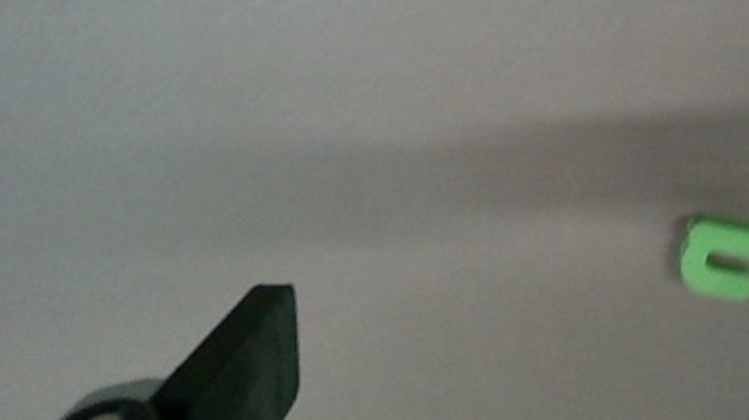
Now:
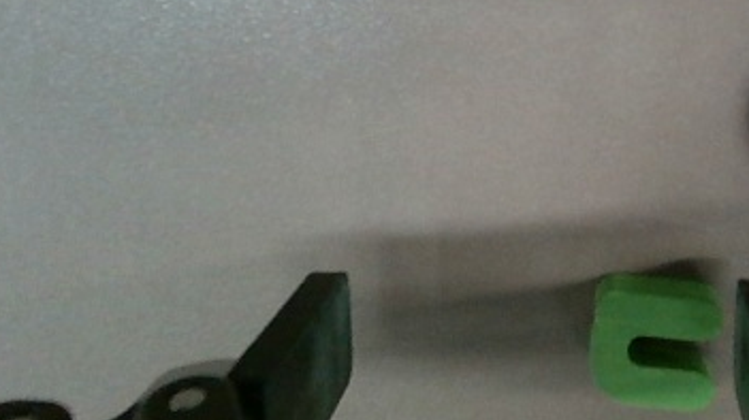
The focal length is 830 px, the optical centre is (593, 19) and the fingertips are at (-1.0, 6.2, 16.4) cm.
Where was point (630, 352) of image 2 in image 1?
[706, 262]
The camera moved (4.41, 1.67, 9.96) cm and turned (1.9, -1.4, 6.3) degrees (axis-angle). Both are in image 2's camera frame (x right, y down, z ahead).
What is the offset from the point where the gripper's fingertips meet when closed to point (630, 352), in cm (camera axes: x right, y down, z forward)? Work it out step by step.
In image 1: (706, 262)
Lens distortion: small
Corrected for the turn = (706, 262) rotated by (-1.9, 1.4, -6.3) degrees = (756, 278)
Shift in x = 756 - 630 = 126 px
Pixels from centre = 756 - 593 = 163 px
Depth = (focal length · move right - pixels from centre · move ahead) / shift = (830 · 4.41 - 163 · 9.96) / 126 = (3660.3 - 1623.48) / 126 = 2036.82 / 126 = 16.2 cm
Right of the camera = (x - centre x) · depth / focal length = (630 - 593) · 16.2 / 830 = 0.7 cm
Down from the camera = (y - centre y) · depth / focal length = (352 - 19) · 16.2 / 830 = 6.5 cm
From the fingertips = (right, down, depth) - fingertips = (0.7, 6.5, 16.2) - (-1.0, 6.2, 16.4) = (1.7, 0.3, -0.2) cm
Between the fingers? yes
